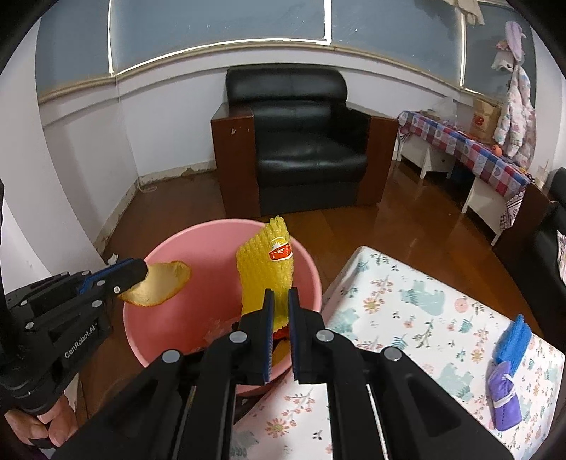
Q1. Looking from the camera, how much further away is the floral-print cloth-covered table seen at [406, 318] than the red sticker seen at [281, 250]? Give it in inches. Digits only.
A1. 2.8

Q2. Which is the closer of the two, the point at [340, 262] or the round pink plastic basin seen at [166, 318]?
A2. round pink plastic basin seen at [166, 318]

Q3. Camera-to-point at [384, 88] range? Give it in inches. Digits only.
A3. 53.0

Q4. Tell me the distance between the camera and the point at [207, 126]. Give it in inches. Digits only.
A4. 55.0

Q5. What's the depth to the point at [344, 207]? Give it in inches. Digits only.
A5. 47.9

Q6. Range to the point at [288, 199]? Give it in inches. Digits only.
A6. 43.0

Q7. Can you tell how far the point at [398, 233] is from the camera? Give it in inches. Digits only.
A7. 41.9

